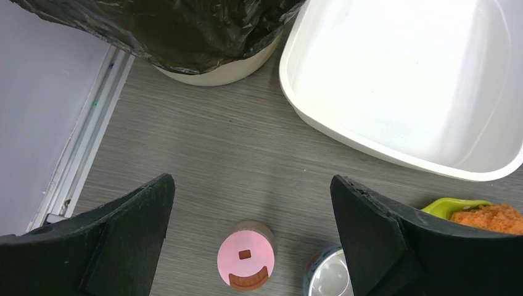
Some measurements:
[request] What is the remaining forward travel for the fingers to reach the white tub at x=402, y=68? (in millimeters) Reply in plain English.
[reply] 249 millimetres from the fingertips.
[request] In the direction the gripper is pointing, how far off is the orange food scrap? (in millimeters) Reply in plain English.
[reply] Approx. 42 millimetres.
[request] Does aligning the hand with the white tub at x=402, y=68 involve moving right?
[reply] yes
[request] With respect to the gripper, is the orange food scrap located on the left or on the right? Reply in plain English.
[reply] Right, that's it.
